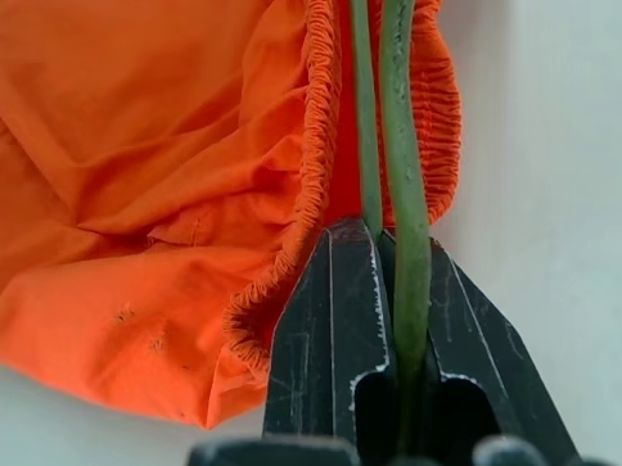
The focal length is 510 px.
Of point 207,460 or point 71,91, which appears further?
point 71,91

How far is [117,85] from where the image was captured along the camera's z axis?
22.5 cm

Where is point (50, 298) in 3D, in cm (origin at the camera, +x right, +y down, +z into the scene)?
(-7.1, 1.8, 14.4)

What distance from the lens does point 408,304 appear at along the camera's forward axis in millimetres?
66

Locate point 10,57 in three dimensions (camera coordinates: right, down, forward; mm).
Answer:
(-139, -82, 236)

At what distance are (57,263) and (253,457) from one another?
0.16 metres

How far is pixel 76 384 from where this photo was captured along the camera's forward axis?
13.5cm

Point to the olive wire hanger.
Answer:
(404, 127)

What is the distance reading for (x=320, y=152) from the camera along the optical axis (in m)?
0.09

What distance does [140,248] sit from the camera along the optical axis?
7.20 inches

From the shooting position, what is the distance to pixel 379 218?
0.275 ft

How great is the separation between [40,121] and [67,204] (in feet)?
0.15

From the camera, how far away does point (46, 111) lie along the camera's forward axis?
0.722ft

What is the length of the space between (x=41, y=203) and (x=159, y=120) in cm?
5.6

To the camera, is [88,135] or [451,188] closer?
[451,188]

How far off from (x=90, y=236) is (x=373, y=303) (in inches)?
5.91

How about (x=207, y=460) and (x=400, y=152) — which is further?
(x=400, y=152)

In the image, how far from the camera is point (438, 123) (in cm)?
9.7
